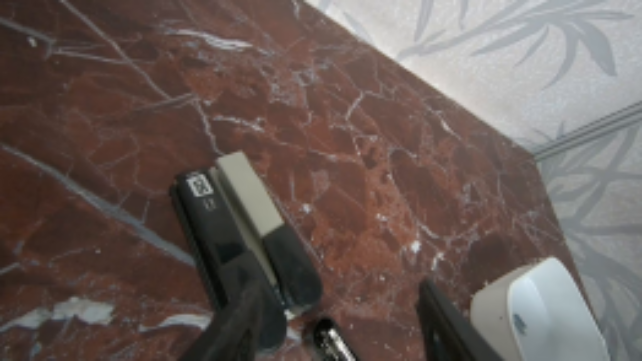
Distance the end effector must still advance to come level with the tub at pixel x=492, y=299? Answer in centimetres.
14.5 centimeters.
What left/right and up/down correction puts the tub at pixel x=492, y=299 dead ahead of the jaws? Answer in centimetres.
Right by 20.7 centimeters, down by 22.0 centimeters.
